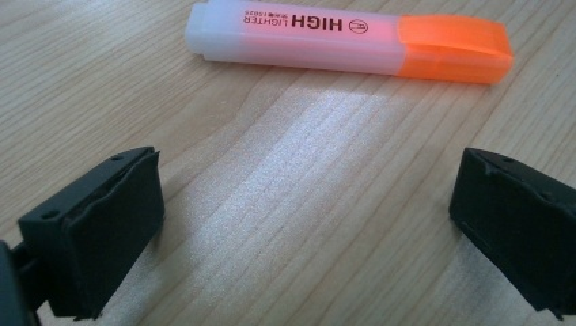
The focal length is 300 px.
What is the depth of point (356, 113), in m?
0.109
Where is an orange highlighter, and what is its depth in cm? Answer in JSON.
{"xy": [347, 41], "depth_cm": 10.5}
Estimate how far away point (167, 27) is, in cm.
12.4
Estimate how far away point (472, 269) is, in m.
0.088
